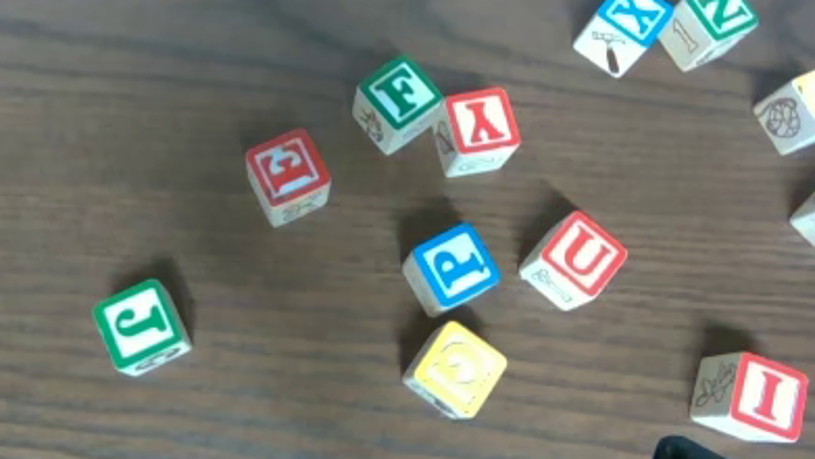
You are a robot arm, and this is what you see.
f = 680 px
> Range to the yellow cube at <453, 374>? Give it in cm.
28.3 centimeters
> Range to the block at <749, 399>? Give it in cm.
28.5 centimeters
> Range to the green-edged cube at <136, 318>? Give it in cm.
28.4 centimeters
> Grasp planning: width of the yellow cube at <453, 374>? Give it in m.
0.033 meters
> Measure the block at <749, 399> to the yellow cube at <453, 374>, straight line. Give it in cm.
12.7 centimeters
